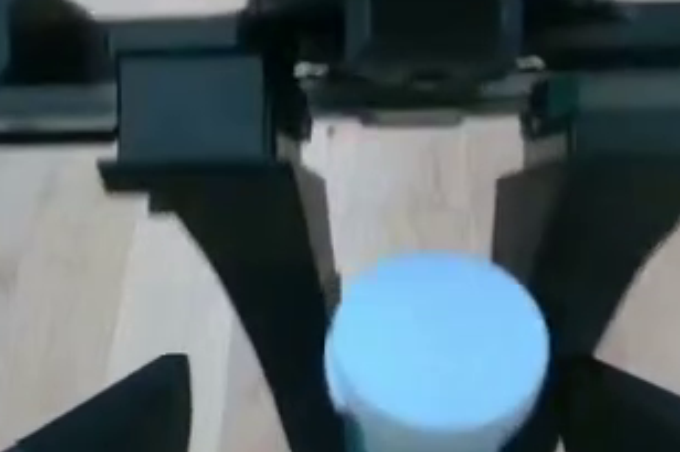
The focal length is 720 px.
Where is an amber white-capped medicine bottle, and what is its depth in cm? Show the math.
Location: (436, 338)
Edge pixels: (324, 353), (504, 443)
Apparent span = √((504 − 324)² + (443 − 353)²) = 201 px
True span ≈ 2.4 cm
Distance from the camera = focal length × true span / apparent span = 720 × 2.4 / 201 = 8.6 cm
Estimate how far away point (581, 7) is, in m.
0.103
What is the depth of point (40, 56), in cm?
10.5
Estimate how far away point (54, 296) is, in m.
0.287
